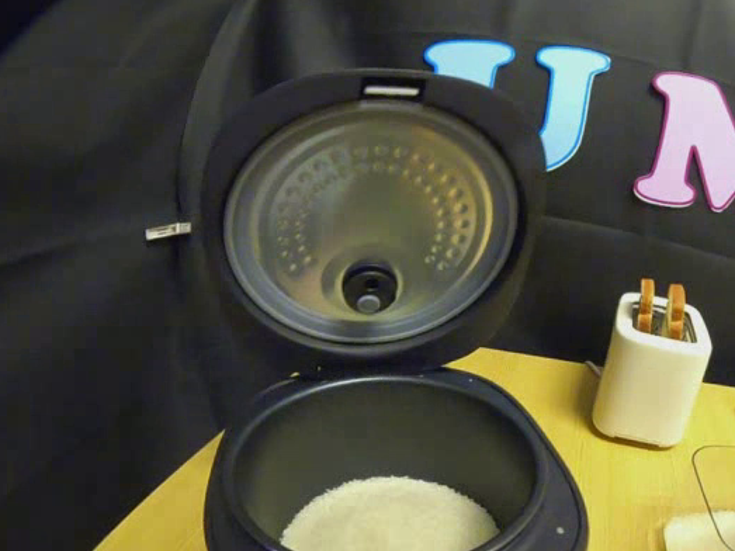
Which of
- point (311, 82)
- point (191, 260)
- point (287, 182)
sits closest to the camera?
point (311, 82)

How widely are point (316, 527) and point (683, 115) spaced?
0.869 m

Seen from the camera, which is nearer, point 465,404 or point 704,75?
point 465,404

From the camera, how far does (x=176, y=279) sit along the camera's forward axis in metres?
0.941

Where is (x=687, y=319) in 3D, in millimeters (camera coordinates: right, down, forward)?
(407, 51, 468)

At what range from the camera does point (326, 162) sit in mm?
289

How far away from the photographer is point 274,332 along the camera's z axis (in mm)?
337

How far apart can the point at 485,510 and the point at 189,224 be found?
2.915 feet

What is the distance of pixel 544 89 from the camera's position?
71.3 cm

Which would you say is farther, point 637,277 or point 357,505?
point 637,277

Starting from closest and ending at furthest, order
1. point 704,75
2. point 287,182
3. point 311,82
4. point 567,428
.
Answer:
point 311,82
point 287,182
point 567,428
point 704,75

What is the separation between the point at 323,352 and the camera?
34.6 centimetres

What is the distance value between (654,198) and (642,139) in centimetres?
12.8

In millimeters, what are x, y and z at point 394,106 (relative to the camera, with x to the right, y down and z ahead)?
(6, -116, 258)

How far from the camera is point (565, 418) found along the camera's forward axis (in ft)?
1.730

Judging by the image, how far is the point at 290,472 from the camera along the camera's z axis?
307 millimetres

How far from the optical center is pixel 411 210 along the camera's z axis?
0.313m

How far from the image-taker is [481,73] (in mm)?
750

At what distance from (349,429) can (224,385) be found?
30.09 inches

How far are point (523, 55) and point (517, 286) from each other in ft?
2.077

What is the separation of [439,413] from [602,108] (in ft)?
2.218

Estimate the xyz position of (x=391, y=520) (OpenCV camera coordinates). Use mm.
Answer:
(4, 202, 290)
